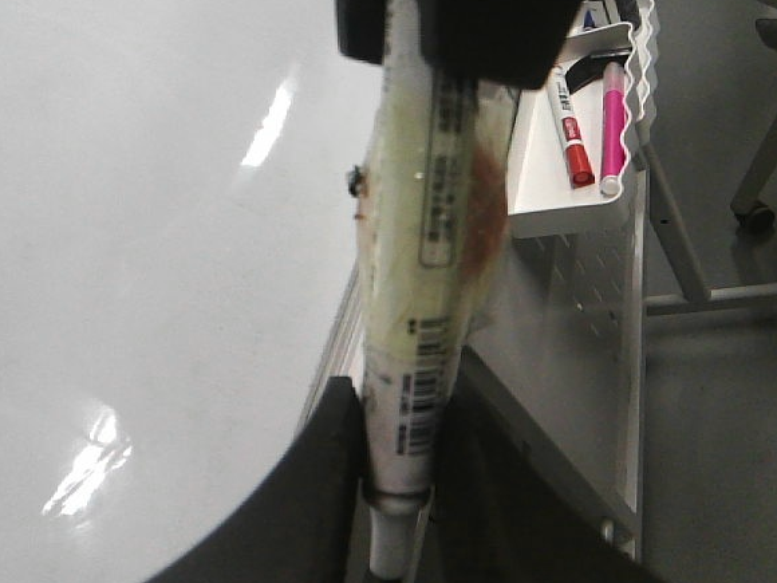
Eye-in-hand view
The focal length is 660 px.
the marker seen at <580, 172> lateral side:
right
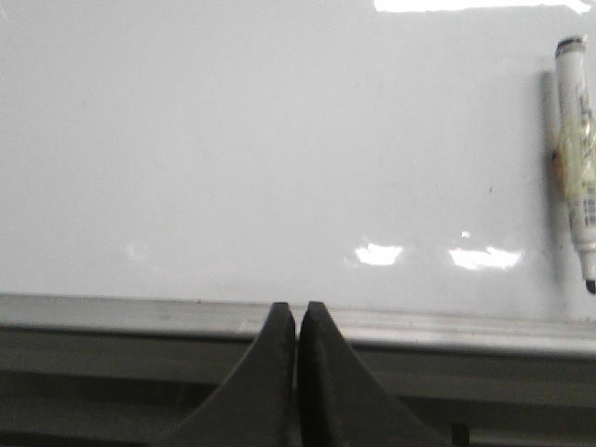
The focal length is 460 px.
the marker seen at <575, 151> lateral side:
right
